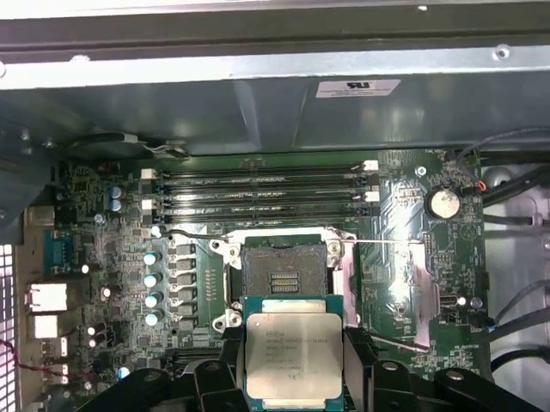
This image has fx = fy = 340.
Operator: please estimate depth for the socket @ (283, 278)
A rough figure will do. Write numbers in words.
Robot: twenty-four centimetres
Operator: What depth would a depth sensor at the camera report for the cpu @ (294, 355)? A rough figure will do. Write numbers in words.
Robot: fifteen centimetres
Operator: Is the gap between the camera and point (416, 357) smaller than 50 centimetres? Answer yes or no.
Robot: yes
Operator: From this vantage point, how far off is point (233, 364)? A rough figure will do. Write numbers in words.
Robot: twelve centimetres
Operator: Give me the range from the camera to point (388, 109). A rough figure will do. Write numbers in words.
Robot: sixteen centimetres
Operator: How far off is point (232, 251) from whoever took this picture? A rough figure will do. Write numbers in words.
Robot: twenty-four centimetres
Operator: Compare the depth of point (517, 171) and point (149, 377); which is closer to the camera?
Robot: point (149, 377)
